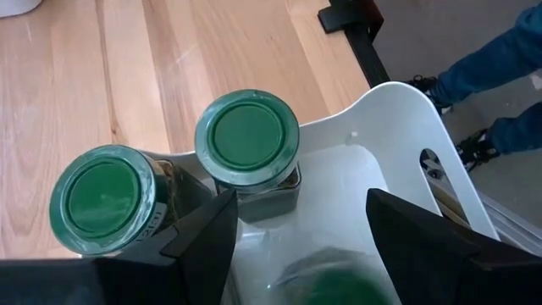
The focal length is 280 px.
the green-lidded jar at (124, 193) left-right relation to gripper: left
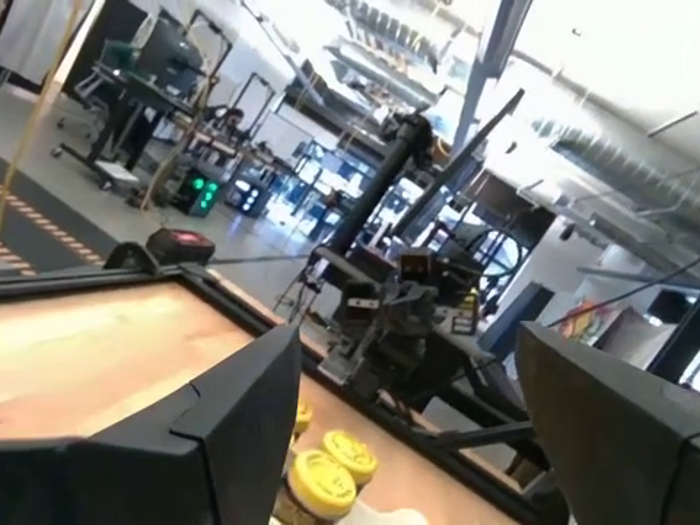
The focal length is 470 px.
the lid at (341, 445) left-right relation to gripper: left
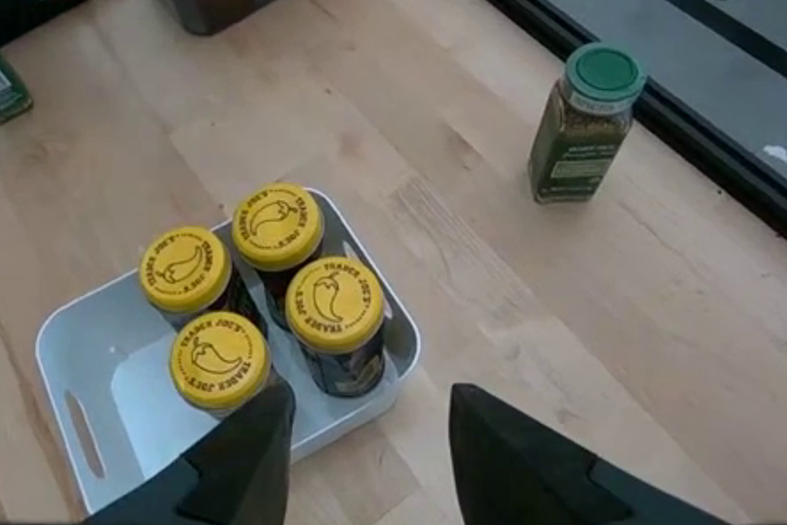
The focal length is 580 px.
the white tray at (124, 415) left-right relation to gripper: left
